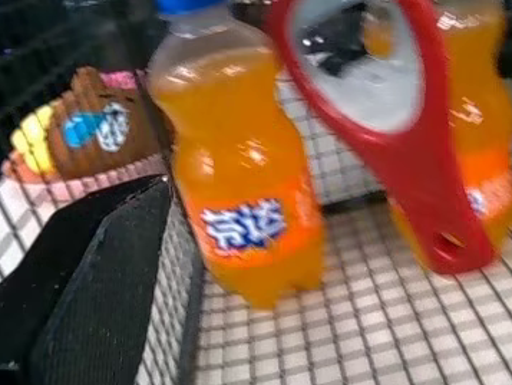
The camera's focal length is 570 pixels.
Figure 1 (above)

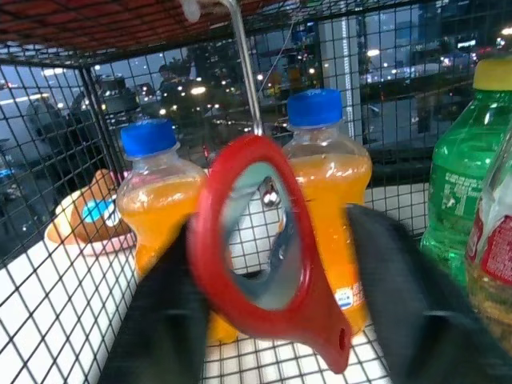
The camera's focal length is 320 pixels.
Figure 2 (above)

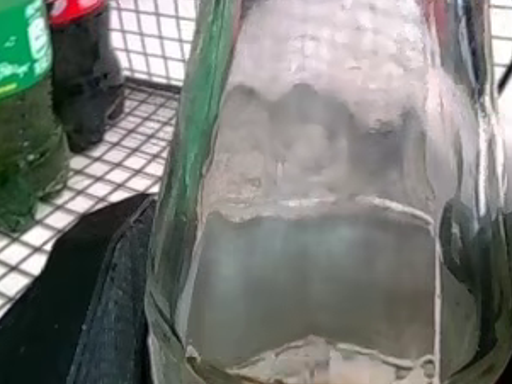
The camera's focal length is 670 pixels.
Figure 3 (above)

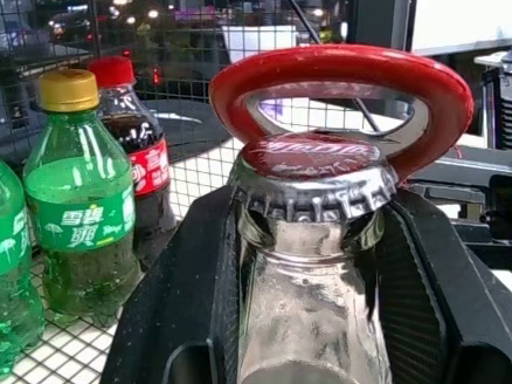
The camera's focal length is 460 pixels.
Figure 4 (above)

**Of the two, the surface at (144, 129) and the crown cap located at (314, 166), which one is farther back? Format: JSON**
{"answer": "surface at (144, 129)"}

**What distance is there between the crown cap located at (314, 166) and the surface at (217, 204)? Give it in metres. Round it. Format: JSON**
{"answer_m": 0.02}

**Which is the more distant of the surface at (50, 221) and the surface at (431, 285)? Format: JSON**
{"answer": "surface at (50, 221)"}

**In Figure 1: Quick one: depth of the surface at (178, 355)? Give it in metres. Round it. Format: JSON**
{"answer_m": 0.28}

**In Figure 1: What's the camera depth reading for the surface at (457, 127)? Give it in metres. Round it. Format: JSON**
{"answer_m": 0.23}

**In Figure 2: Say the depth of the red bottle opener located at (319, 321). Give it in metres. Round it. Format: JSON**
{"answer_m": 0.11}

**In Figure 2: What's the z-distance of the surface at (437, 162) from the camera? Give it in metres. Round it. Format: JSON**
{"answer_m": 0.20}

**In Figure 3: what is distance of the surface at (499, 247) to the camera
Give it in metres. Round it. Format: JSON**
{"answer_m": 0.07}

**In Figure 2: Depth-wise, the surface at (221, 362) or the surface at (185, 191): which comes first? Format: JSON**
{"answer": "surface at (185, 191)"}

